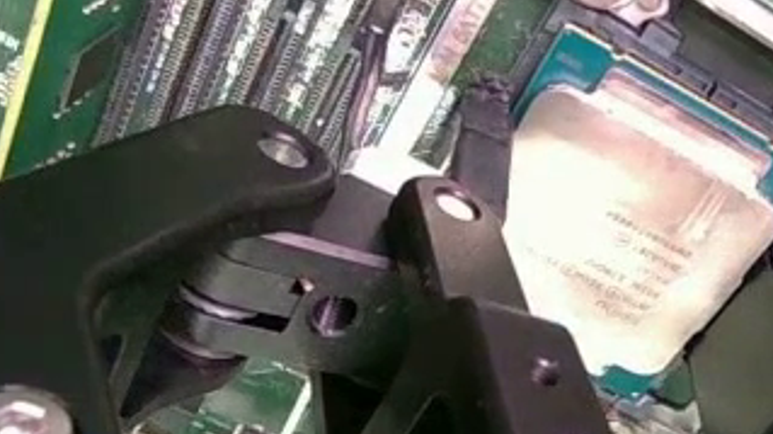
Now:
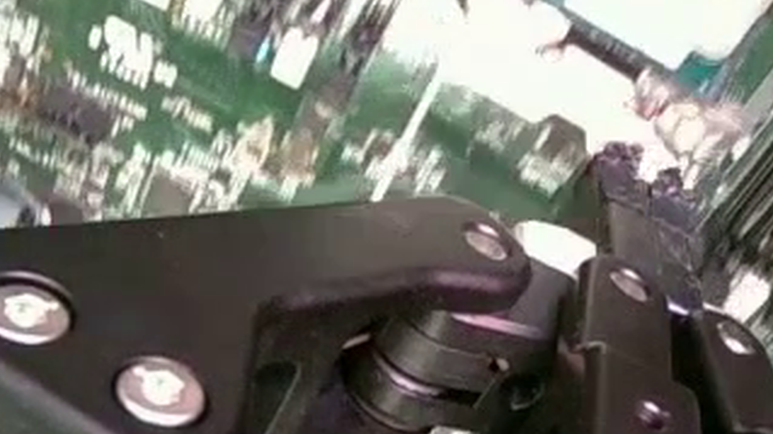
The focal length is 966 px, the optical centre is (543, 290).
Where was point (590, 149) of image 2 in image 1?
out of view
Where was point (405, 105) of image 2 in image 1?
[276, 398]
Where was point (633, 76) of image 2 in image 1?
hidden
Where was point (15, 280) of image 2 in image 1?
on the gripper
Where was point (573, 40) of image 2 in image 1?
hidden
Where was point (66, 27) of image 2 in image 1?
out of view
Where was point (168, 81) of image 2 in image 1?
out of view
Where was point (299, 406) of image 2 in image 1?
on the gripper
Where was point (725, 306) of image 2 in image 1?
out of view
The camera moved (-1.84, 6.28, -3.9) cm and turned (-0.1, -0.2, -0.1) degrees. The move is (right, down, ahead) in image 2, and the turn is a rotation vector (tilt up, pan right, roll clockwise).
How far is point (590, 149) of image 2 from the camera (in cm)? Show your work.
In image 1: out of view, so can't triangulate
Depth ≈ 22.5 cm
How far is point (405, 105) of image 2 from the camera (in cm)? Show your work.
In image 1: (276, 398)
Lens distortion: small
Corrected for the turn = (276, 398) rotated by (0.1, 0.2, 0.1) degrees = (279, 396)
Shift in y = 396 − 105 = 291 px
Pixels from centre = 396 − 290 = 106 px
Depth = (focal length × move down − pixels from centre × move ahead) / shift = (966 × 6.28 − 106 × (-3.9)) / 291 = (6066.48 − (-413.4)) / 291 = 6479.88 / 291 = 22.3 cm
